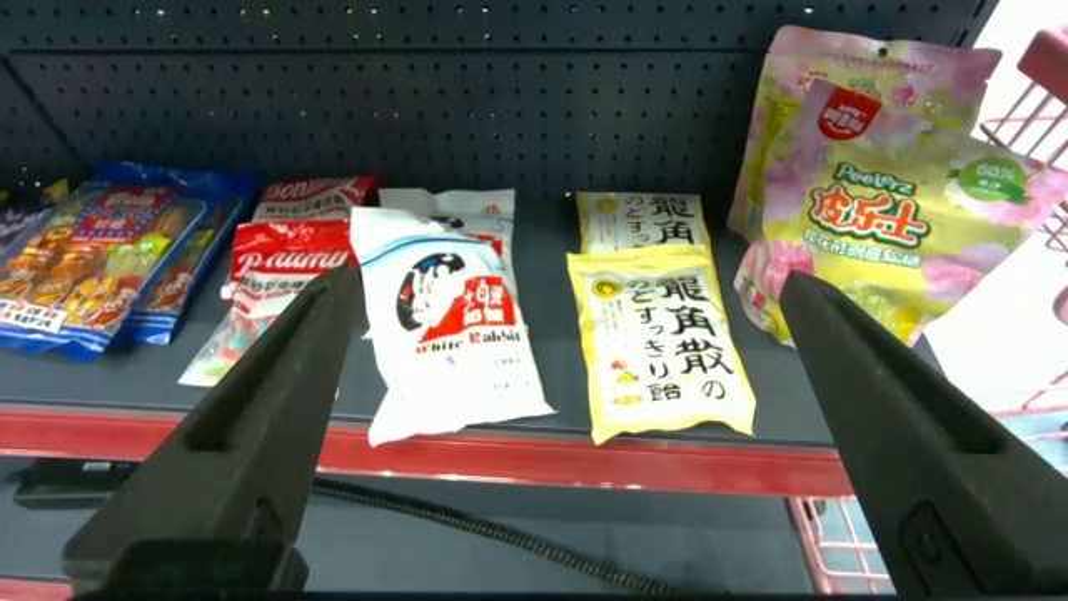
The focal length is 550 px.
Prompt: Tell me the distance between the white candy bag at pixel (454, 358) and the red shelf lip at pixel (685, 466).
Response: roughly 161 millimeters

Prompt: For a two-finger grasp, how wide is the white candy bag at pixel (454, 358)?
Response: roughly 103 millimeters

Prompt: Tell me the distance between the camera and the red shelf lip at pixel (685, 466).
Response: roughly 348 millimeters

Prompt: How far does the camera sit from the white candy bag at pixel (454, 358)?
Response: roughly 348 millimeters

